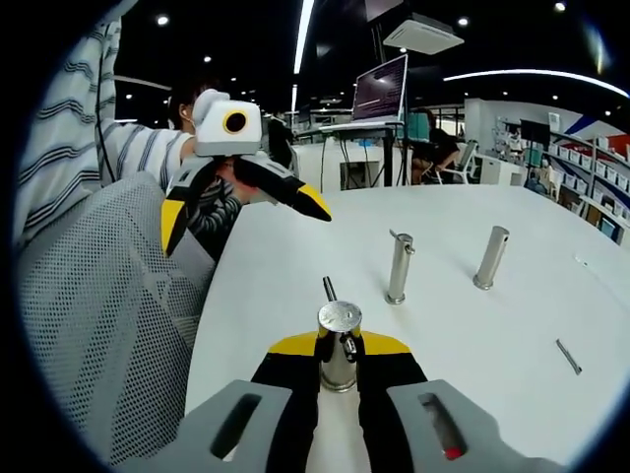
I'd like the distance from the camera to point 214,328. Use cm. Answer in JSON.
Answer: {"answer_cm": 15.4}
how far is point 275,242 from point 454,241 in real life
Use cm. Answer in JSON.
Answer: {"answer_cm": 25.9}
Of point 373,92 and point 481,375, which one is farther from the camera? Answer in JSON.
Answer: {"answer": "point 373,92"}
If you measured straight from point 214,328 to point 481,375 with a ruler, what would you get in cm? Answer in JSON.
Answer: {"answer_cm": 22.1}
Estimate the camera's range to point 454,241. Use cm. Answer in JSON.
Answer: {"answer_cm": 26.4}
